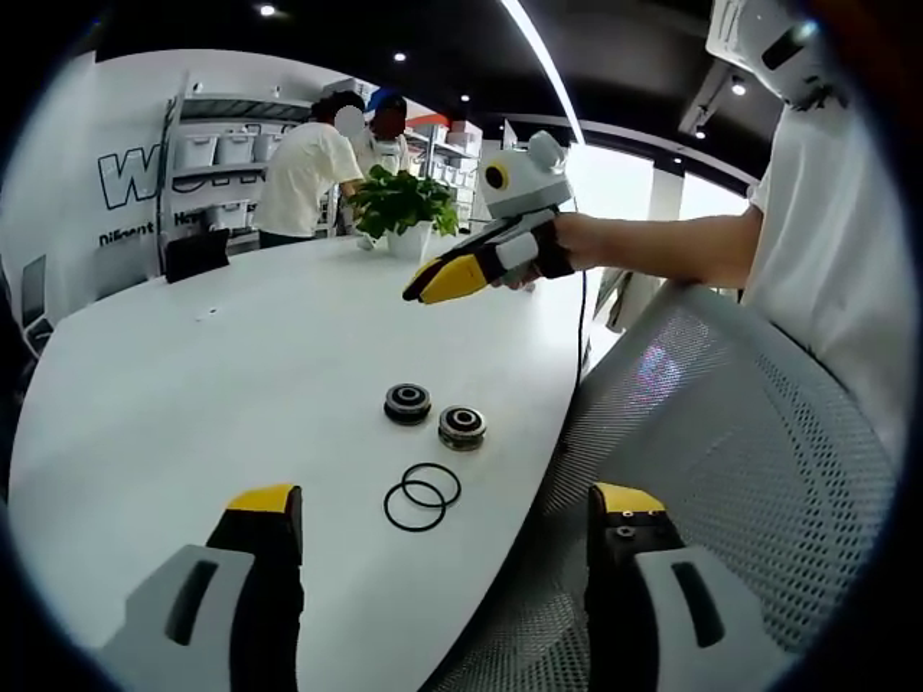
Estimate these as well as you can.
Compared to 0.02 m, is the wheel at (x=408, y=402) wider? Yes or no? Yes
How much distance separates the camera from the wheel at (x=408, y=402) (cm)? 27.3
